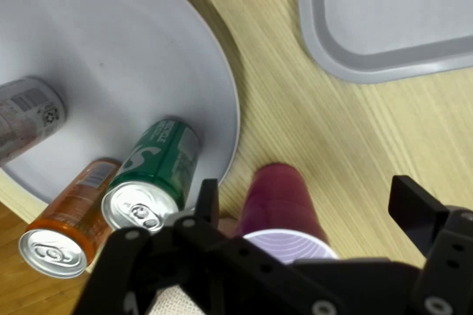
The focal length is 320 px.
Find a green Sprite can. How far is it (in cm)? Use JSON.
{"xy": [148, 188], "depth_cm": 21.6}
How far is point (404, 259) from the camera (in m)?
0.37
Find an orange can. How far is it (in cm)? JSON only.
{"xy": [67, 233], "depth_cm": 24.6}
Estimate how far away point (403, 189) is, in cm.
14.7
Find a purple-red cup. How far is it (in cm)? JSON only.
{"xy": [279, 225], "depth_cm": 21.4}
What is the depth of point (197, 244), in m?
0.10
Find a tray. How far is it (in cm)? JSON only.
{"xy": [376, 40], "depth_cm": 25.7}
